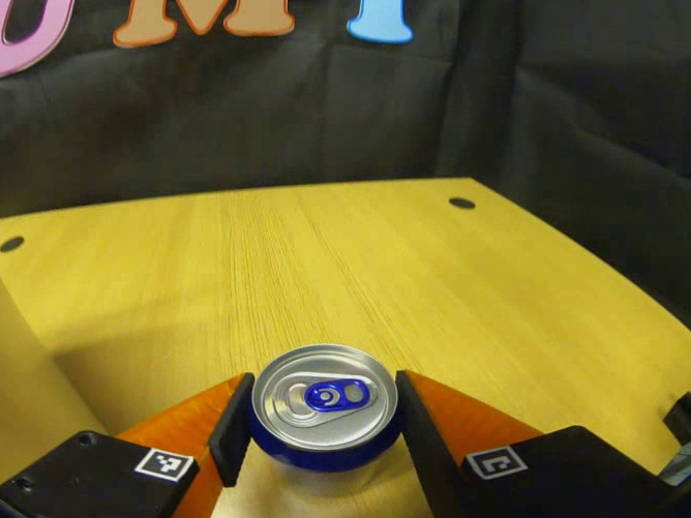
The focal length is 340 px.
Operator: Which of the pop can at (325,402) and the wooden desktop at (328,273) is the camera farther from?
Robot: The wooden desktop
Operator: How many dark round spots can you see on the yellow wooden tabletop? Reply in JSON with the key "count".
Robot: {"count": 2}
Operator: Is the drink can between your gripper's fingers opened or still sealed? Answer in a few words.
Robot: still sealed
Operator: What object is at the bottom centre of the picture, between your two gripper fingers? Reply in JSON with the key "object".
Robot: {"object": "drink can"}
Operator: Looking at this photo, is point (535,300) farther from the camera than point (112,382)? Reply YES or NO.
Robot: YES
